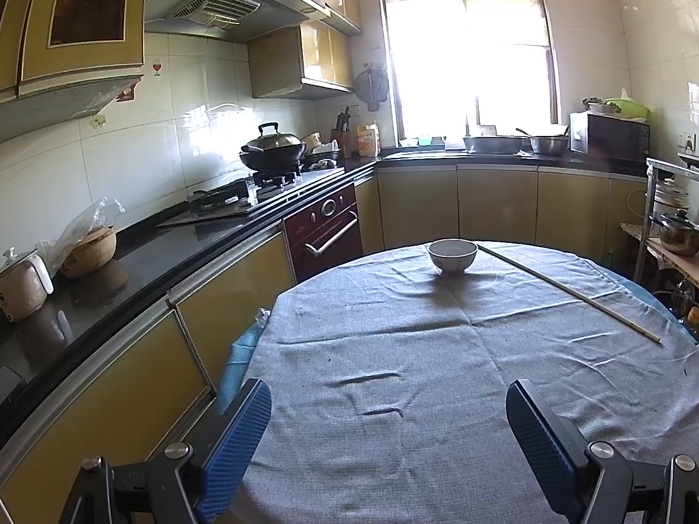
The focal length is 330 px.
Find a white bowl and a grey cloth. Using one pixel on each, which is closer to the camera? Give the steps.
White bowl: pixel (452, 256), depth ≈ 69.5 cm
Grey cloth: pixel (440, 408), depth ≈ 40.4 cm
Compare the depths: 40.4 < 69.5
Closer: grey cloth
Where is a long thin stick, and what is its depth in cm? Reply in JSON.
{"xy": [569, 290], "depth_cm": 62.0}
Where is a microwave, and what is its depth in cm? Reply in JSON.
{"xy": [609, 135], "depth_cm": 137.6}
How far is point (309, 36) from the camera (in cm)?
128.6
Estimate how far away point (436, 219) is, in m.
1.71
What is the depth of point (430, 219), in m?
1.72
